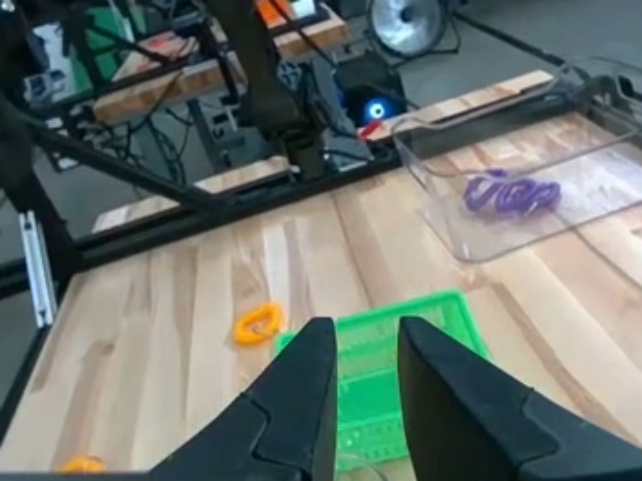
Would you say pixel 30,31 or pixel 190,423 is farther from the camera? Pixel 190,423
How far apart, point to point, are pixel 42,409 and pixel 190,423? 180 millimetres
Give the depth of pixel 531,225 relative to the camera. 581 millimetres
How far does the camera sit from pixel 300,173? 821 millimetres
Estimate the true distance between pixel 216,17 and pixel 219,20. 5 millimetres
